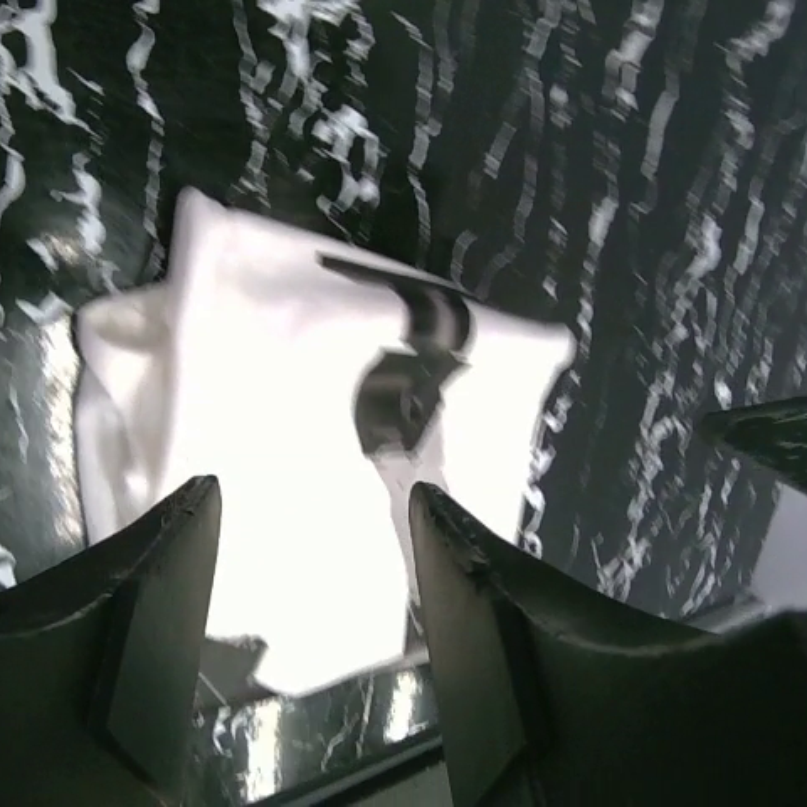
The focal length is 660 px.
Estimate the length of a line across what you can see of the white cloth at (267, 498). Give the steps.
Physical size ≈ 18.7 cm
Opposite edges: (214, 638), (363, 251)
Size in the image = √((363 − 214)² + (638 − 251)²) = 415 px
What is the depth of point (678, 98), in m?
0.40
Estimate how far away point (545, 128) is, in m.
0.35
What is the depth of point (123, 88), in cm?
23.8
